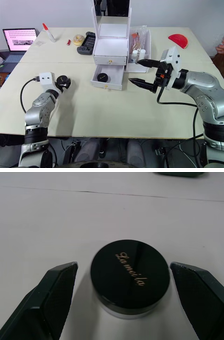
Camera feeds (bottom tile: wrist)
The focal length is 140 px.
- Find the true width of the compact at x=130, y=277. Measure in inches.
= 2.1
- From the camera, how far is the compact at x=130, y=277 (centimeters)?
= 9.0
